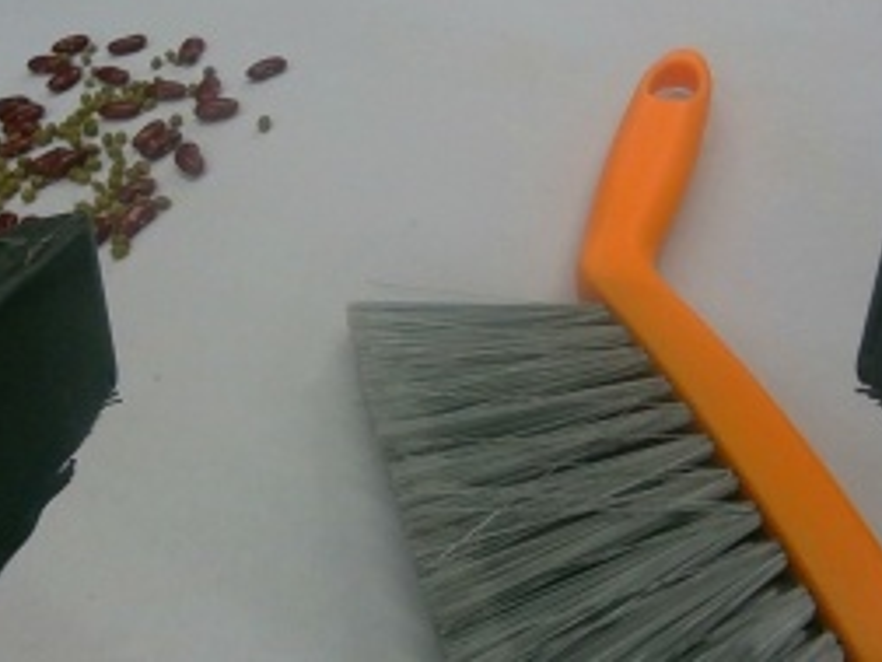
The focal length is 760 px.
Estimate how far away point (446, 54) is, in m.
0.29
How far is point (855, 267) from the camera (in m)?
0.20
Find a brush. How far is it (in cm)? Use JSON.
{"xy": [635, 527], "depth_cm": 14.3}
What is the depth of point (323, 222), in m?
0.23
